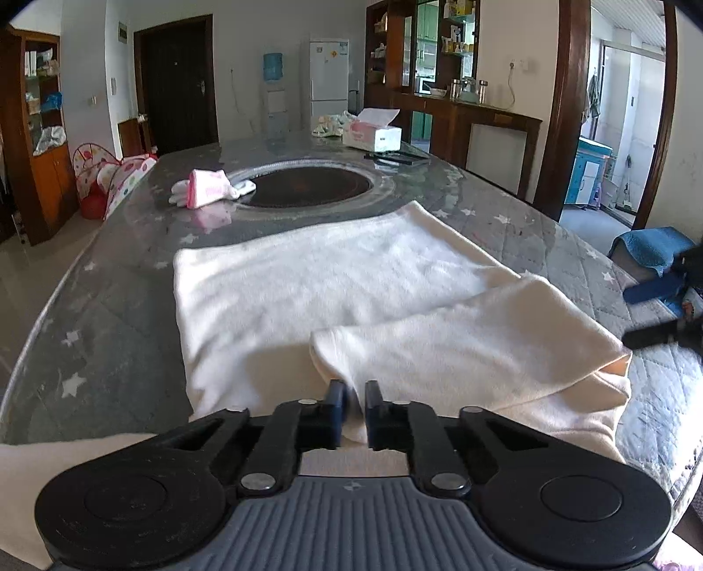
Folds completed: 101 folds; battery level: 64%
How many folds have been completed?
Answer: 101 folds have been completed.
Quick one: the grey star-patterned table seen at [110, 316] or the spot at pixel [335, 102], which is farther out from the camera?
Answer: The spot at pixel [335, 102] is the farther one.
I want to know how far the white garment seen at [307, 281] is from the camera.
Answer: 0.27 metres.
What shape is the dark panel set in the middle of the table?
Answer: Round
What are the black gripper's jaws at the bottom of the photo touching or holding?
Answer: The jaw tips are at the near edge of the folded cream-coloured cloth and seem to be touching it.
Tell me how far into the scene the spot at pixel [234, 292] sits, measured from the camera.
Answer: Depth: 0.25 metres.
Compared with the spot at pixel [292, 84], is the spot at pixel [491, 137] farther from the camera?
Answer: no
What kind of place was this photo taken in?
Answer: It looks like a room in a home, with a large table in front and a fridge and water dispenser at the back.
